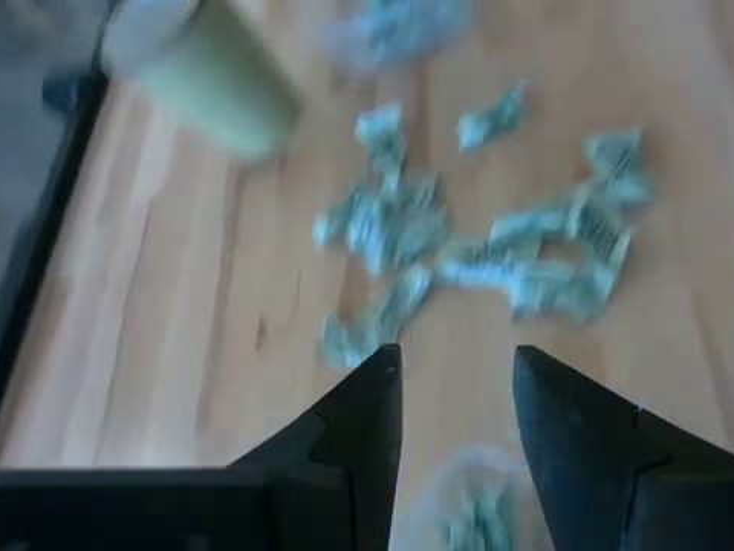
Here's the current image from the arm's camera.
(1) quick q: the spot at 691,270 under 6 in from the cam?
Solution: Nope
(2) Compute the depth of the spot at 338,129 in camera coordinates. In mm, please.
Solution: 389 mm
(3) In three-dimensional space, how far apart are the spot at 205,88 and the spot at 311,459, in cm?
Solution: 34.7 cm
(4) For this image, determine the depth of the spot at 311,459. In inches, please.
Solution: 2.4 in
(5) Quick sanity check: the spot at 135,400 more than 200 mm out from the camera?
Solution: Yep
